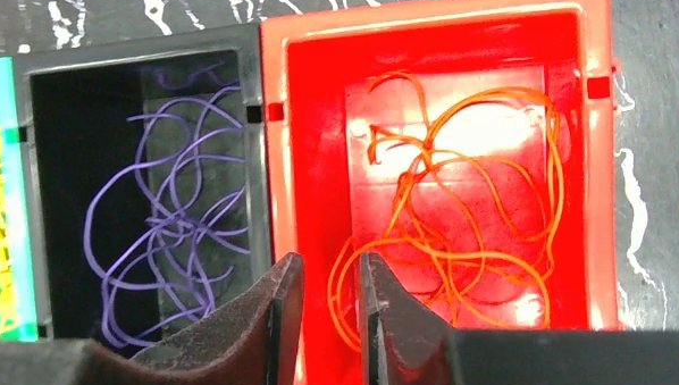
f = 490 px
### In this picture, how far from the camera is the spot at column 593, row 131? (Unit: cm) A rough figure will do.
around 16 cm

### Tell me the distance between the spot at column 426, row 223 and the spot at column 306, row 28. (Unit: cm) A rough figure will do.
around 12 cm

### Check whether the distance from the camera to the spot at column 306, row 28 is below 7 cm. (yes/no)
no

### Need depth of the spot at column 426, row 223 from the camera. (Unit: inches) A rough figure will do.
around 10 in

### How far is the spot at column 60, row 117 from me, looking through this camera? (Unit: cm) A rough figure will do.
around 23 cm

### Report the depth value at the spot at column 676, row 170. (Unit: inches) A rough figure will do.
around 9 in

